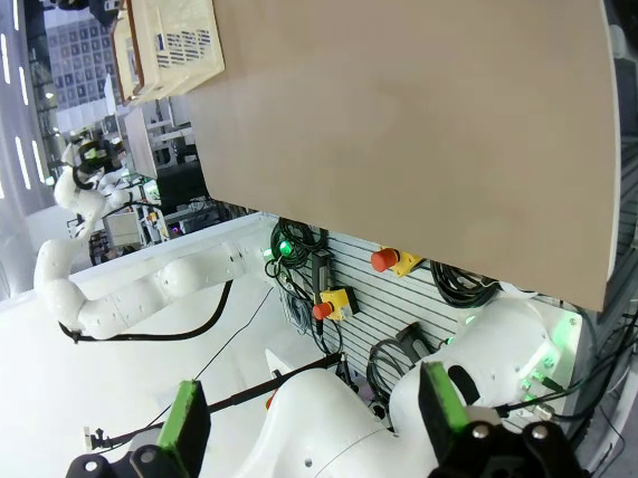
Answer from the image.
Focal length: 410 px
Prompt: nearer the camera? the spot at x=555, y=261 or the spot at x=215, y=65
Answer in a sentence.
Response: Of the spot at x=555, y=261 and the spot at x=215, y=65, the camera is closer to the spot at x=555, y=261.

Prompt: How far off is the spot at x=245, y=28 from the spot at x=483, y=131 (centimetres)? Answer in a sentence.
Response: The direct distance between the spot at x=483, y=131 and the spot at x=245, y=28 works out to 57.8 cm.

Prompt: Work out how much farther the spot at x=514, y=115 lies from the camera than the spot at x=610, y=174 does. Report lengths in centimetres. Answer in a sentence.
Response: The difference in camera distance, the spot at x=514, y=115 minus the spot at x=610, y=174, is 8.7 cm.

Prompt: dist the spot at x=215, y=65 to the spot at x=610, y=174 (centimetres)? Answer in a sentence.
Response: Taking depth into account, the spot at x=215, y=65 and the spot at x=610, y=174 are 81.1 cm apart.

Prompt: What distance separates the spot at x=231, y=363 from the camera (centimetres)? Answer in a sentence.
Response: The picture puts the spot at x=231, y=363 at a depth of 160.1 cm.

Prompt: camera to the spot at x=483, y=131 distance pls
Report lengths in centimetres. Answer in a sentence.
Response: Along the camera's viewing axis, the spot at x=483, y=131 is 43.9 cm out.

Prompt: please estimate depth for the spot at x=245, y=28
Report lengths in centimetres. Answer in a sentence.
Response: The spot at x=245, y=28 has a depth from the camera of 77.5 cm.

